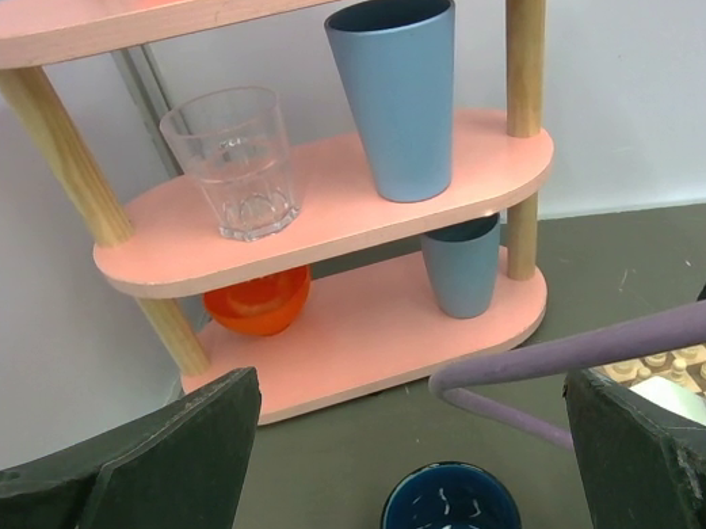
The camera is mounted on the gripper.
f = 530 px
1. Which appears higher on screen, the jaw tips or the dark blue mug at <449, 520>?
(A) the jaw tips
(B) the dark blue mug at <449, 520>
(A) the jaw tips
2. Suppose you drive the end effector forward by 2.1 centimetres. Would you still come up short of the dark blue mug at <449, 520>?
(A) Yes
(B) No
(A) Yes
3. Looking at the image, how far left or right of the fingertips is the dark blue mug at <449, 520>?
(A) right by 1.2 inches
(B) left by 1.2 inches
(A) right by 1.2 inches
